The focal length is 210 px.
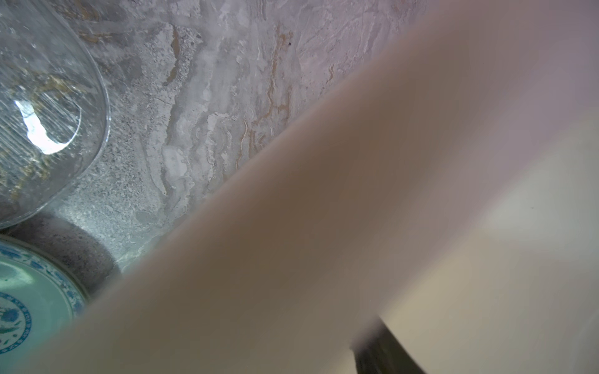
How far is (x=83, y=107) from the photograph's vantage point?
146 mm

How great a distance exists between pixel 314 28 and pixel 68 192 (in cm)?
22.4

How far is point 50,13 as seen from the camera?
0.132 meters

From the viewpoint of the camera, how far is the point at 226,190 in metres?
0.179

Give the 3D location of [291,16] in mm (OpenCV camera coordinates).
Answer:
(-4, -127, 171)

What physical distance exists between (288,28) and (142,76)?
116 millimetres

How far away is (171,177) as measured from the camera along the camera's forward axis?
171 mm

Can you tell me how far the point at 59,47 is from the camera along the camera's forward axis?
0.447 ft

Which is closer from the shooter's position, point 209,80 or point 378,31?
point 209,80

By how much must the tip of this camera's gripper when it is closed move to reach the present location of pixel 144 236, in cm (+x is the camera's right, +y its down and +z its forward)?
(-12.6, -1.0, 8.1)

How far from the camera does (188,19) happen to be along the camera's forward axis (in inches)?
5.98

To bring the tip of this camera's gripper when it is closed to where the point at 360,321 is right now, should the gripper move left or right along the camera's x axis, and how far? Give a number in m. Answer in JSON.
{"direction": "right", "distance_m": 0.024}

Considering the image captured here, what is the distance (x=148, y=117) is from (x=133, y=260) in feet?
0.366

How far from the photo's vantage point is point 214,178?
180mm

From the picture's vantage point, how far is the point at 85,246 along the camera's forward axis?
0.165 metres

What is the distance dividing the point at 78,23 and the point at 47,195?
4.45 inches

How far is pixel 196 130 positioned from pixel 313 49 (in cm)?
11.7

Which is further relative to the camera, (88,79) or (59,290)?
(59,290)

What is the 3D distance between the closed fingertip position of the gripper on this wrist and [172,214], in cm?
13.6

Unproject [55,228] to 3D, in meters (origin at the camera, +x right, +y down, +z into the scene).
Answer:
(-0.181, 0.032, 0.157)

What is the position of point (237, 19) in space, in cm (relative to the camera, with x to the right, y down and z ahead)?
(-4.5, -11.7, 16.1)

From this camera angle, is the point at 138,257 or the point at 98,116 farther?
the point at 138,257

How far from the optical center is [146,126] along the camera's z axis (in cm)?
15.9

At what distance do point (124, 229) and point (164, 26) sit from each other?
0.485ft

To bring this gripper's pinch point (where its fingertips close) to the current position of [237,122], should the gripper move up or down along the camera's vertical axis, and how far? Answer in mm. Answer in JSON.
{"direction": "up", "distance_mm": 98}
